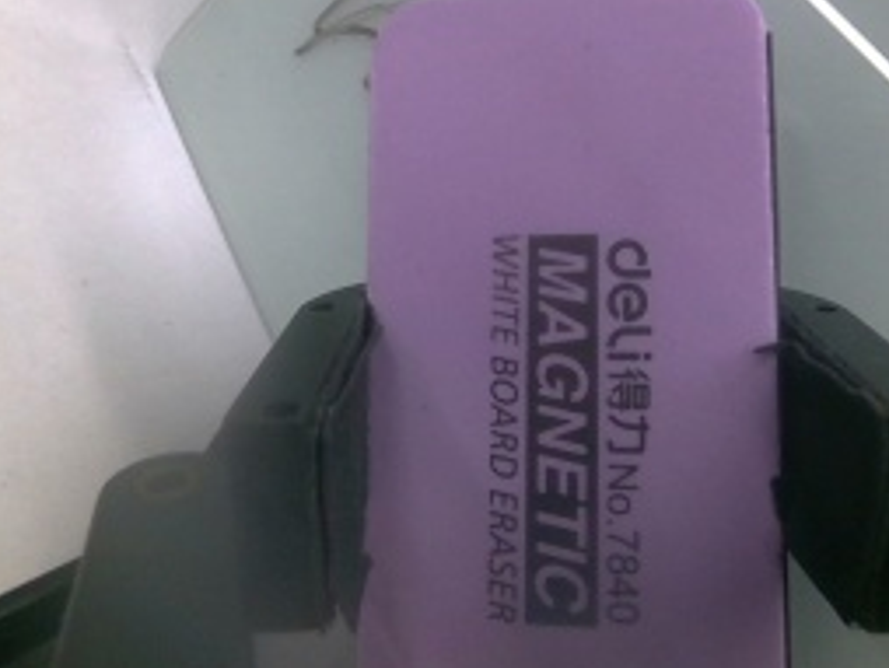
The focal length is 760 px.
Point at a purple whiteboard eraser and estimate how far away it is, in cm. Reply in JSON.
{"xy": [575, 596], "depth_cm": 7.8}
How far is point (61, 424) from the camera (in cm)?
12.9
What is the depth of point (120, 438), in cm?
13.3
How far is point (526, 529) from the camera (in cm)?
7.9
